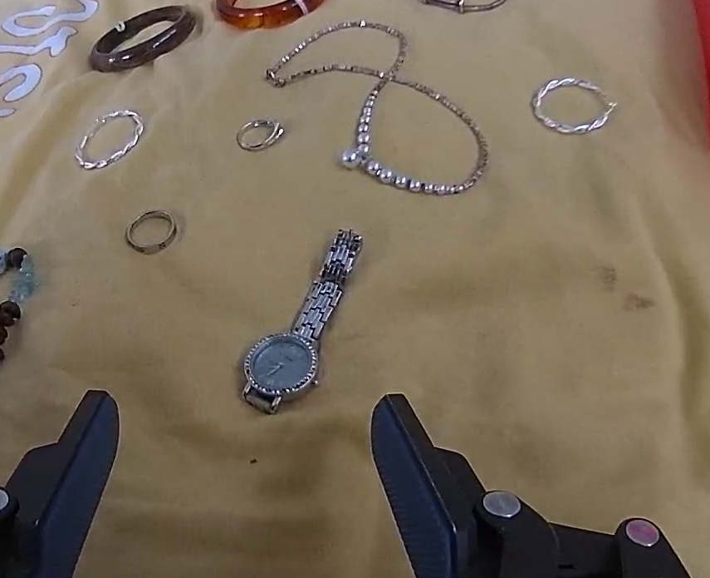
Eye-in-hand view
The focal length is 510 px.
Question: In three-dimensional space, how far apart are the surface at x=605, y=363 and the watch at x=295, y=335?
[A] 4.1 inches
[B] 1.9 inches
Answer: A

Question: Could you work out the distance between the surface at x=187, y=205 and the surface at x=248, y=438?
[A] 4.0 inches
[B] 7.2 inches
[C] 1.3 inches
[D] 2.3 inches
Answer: A

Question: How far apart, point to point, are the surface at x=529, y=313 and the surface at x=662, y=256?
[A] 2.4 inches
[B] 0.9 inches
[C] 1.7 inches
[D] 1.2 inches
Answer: A

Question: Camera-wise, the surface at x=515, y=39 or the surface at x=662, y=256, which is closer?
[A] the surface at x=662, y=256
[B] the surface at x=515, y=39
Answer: A

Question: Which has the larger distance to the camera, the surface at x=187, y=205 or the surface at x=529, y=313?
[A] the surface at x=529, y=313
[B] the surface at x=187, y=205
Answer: B

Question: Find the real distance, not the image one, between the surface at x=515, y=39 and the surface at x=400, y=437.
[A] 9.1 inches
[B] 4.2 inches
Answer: A

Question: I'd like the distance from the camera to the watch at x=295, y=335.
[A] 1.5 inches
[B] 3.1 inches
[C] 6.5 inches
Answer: C

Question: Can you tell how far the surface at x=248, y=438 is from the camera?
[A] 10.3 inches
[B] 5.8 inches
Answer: B

